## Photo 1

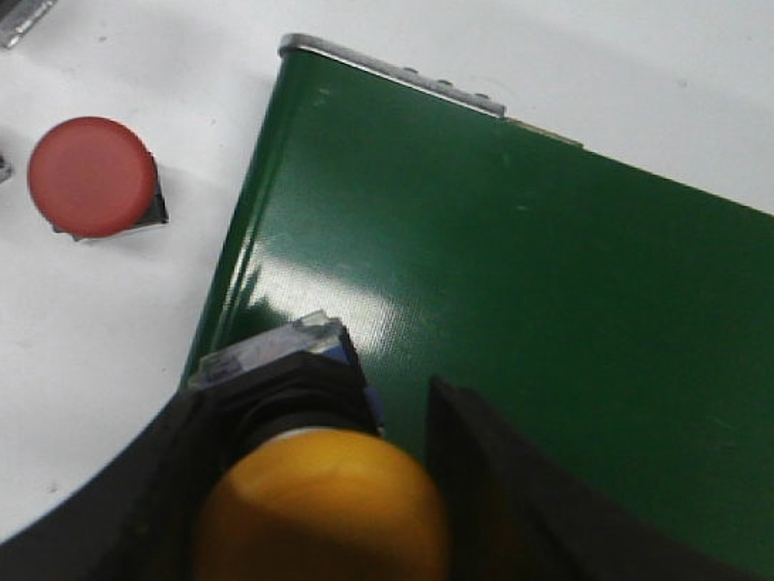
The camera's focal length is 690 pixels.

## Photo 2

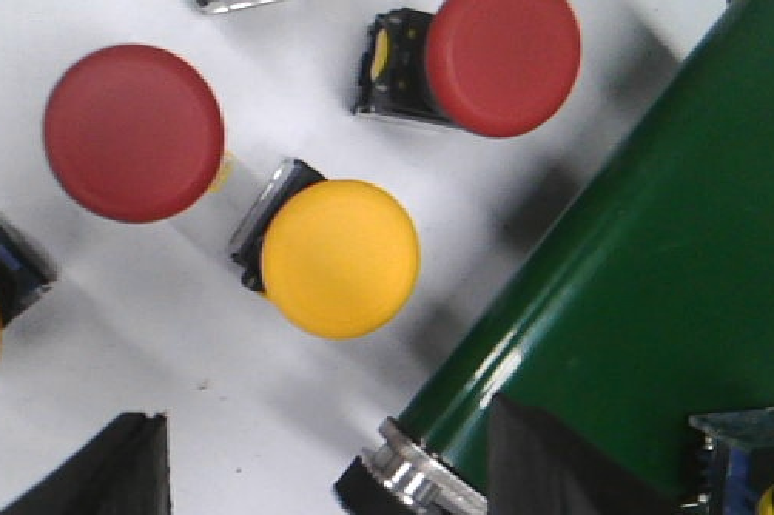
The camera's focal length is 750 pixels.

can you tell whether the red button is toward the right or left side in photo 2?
left

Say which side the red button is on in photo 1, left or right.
left

